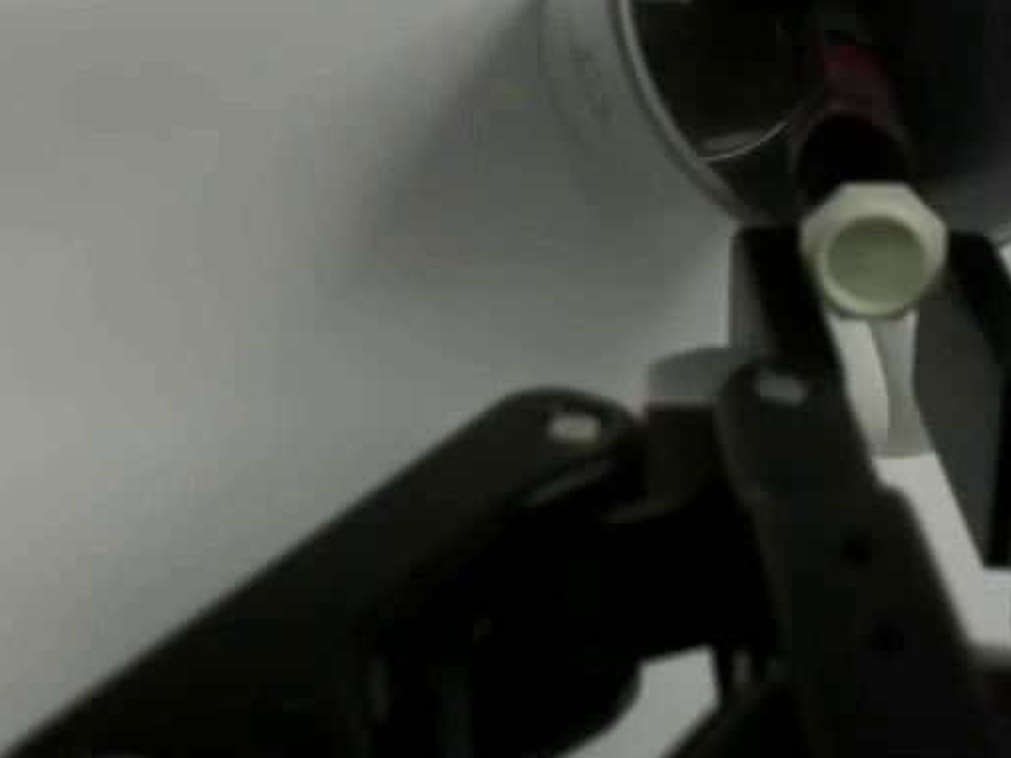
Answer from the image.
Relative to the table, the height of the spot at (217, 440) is 0.000 meters.
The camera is 0.324 meters above the table.
